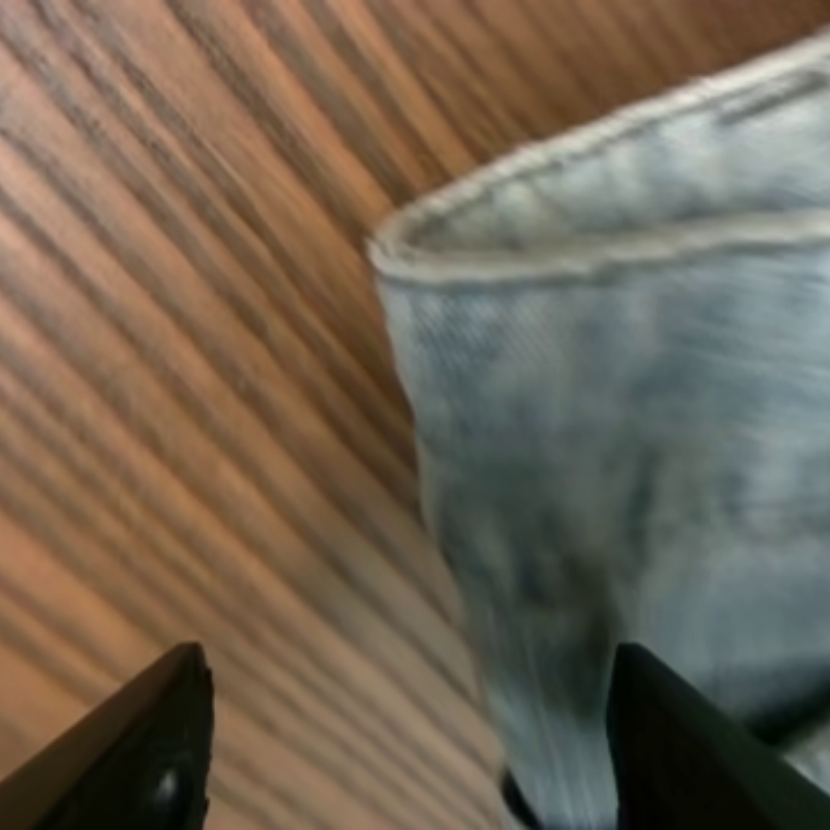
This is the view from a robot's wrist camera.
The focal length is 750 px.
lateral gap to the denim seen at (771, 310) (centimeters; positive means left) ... -4
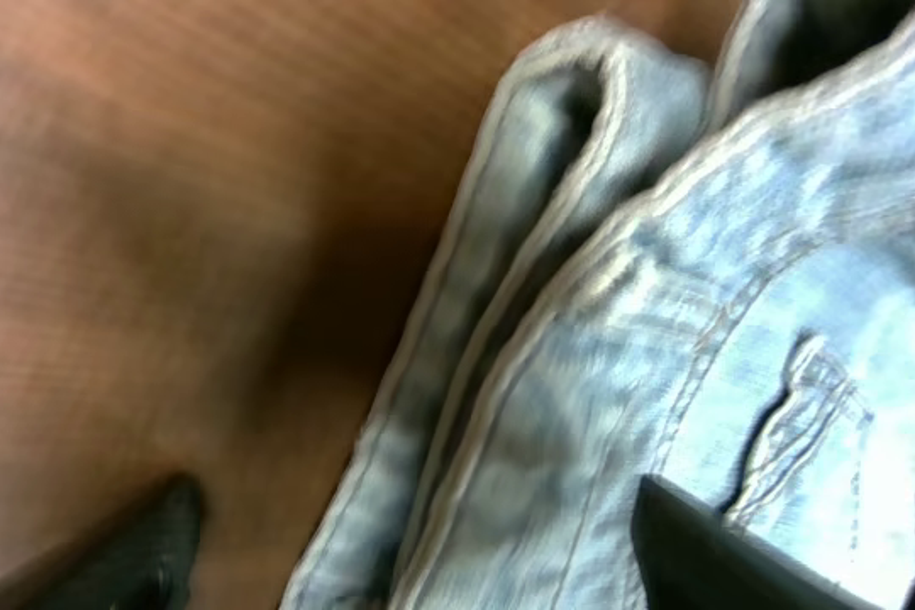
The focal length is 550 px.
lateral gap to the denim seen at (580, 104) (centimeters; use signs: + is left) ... -3
